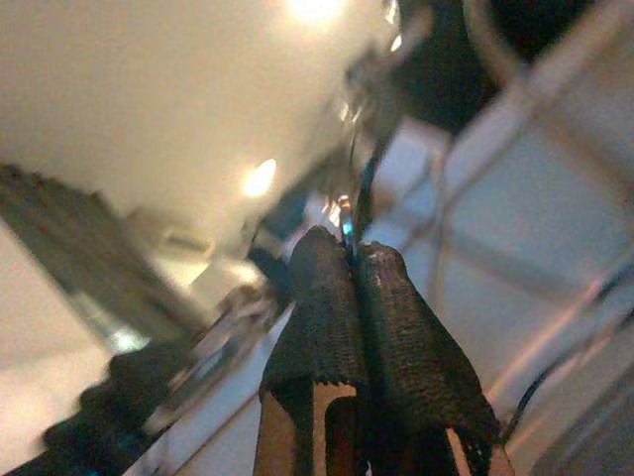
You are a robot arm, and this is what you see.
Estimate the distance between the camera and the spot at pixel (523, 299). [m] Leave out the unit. 0.399
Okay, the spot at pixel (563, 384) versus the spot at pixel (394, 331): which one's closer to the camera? spot at pixel (394, 331)
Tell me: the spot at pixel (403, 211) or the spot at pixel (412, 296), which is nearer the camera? spot at pixel (412, 296)
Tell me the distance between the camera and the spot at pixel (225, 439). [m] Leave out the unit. 0.409
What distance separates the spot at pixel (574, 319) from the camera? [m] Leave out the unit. 0.388
